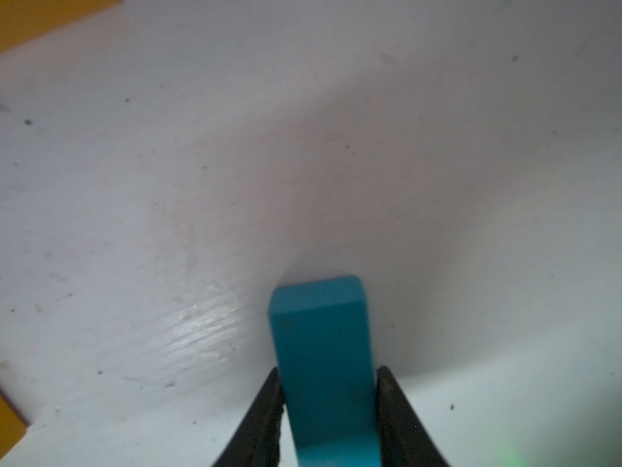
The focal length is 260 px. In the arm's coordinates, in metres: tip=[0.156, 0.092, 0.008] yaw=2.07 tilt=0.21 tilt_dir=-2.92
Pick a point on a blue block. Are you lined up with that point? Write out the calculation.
Blue block: at (323, 344)
Where the gripper would land: (325, 381)
Error right in the image ≈ -0.001 m
Error up in the image ≈ 0.022 m
Image right, in the arm's axes = (cos(yaw), sin(yaw)) = (cos(2.07), sin(2.07)) = (-0.479, 0.878)
Image up, in the arm's axes = (-sin(yaw), cos(yaw)) = (-0.878, -0.479)
Move = error right × image right + error up × image up = -0.001 × (-0.479, 0.878) + 0.022 × (-0.878, -0.479) = (-0.019, -0.011) m
Target = tip + move = (0.156, 0.092) + (-0.019, -0.011) = (0.137, 0.081) m
Length of the move = √((-0.019)² + (-0.011)²) = 0.022 m
Lined up (within 0.02 m)? 0.022 ≥ 0.02, so no
